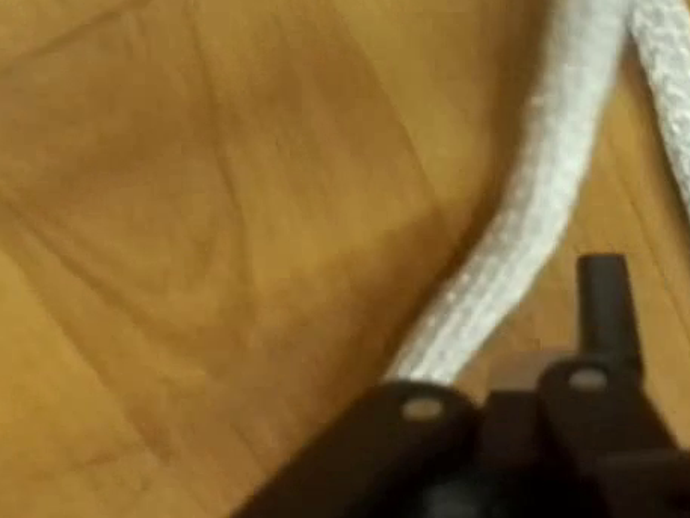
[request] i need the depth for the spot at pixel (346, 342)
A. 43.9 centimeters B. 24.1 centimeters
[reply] B
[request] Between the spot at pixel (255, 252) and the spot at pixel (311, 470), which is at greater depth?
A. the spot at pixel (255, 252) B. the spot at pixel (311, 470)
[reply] A
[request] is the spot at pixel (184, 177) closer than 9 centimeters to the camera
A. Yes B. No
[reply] B
